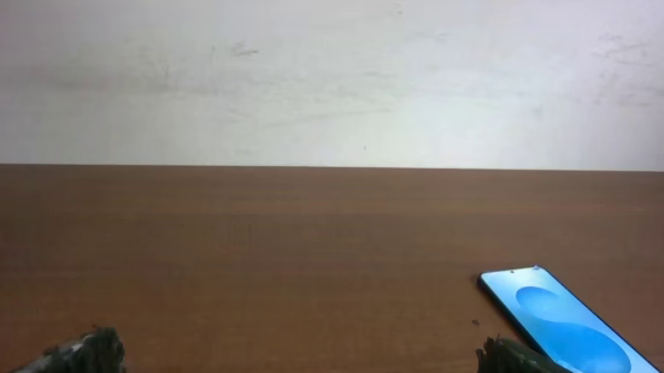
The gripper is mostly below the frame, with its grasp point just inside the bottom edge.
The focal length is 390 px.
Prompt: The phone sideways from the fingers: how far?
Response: Right 219 millimeters.

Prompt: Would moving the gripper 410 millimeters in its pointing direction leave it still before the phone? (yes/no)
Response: No.

